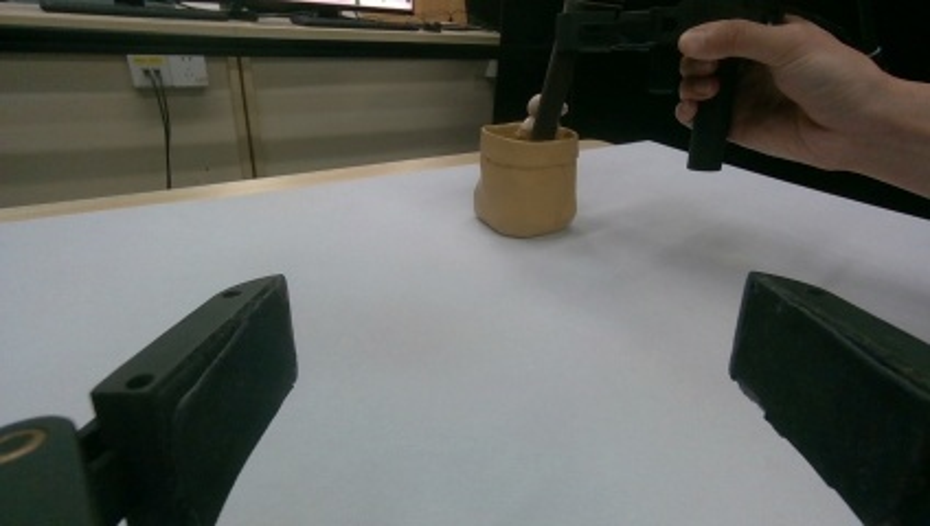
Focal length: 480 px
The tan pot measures 7 cm across.
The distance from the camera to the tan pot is 36 cm.
